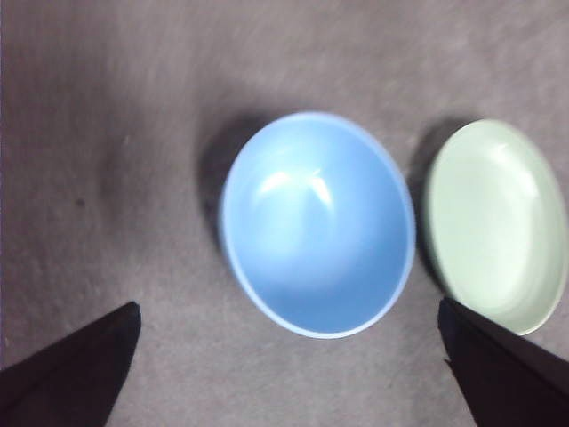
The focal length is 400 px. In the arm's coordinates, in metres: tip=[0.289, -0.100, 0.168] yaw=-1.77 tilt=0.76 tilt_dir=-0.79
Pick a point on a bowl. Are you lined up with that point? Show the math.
Bowl: pixel (316, 221)
Where the gripper would land if lowered vertically: (182, 315)
Error right in the image ≈ 0.091 m
Error up in the image ≈ 0.065 m
Image right, in the arm's axes = (cos(yaw), sin(yaw)) = (cos(-1.77), sin(-1.77)) = (-0.198, -0.980)
Image up, in the arm's axes = (-sin(yaw), cos(yaw)) = (0.980, -0.198)
Move = error right * image right + error up * image up = 0.091 * (-0.198, -0.980) + 0.065 * (0.980, -0.198) = (0.046, -0.102) m
Target = tip + move = (0.289, -0.100) + (0.046, -0.102) = (0.335, -0.202) m
Length of the move = sqrt(0.046^2 + (-0.102)^2) = 0.112 m
Lined up (within 0.02 m)? 0.112 >= 0.02, so no
